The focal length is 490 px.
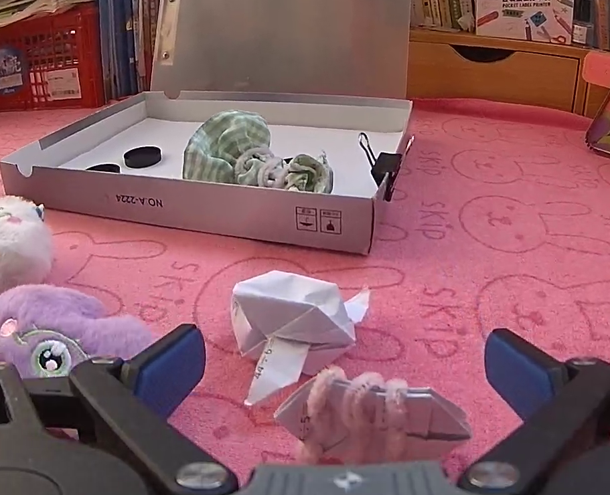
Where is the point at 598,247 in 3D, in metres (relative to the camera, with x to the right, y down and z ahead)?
(0.190, 0.002, 0.285)

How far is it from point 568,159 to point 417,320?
292mm

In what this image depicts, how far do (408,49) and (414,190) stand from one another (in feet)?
0.867

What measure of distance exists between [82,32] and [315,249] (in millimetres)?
518

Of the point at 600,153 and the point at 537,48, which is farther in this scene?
the point at 537,48

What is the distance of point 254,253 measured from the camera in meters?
0.294

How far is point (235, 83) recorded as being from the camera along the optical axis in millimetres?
581

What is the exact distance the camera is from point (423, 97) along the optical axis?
56.4cm

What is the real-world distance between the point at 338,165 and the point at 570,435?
1.129ft

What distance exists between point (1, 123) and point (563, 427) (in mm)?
757

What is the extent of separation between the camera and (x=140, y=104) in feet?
1.739

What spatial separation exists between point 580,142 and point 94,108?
24.39 inches

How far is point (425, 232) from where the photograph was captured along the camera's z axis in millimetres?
313

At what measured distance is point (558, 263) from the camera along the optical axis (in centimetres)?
27.4

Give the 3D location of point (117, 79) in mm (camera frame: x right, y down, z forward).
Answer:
(-267, -229, 638)

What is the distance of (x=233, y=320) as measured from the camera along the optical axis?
226 mm

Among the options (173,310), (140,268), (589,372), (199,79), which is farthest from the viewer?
(199,79)

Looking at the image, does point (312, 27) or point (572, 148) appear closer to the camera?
point (572, 148)

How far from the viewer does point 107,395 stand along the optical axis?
8.1 cm

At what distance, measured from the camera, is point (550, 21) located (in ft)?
1.604

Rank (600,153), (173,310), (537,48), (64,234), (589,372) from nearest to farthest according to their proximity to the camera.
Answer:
(589,372), (173,310), (64,234), (600,153), (537,48)

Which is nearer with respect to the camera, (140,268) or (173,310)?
(173,310)

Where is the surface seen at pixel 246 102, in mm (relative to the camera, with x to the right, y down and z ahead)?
(-63, -150, 503)
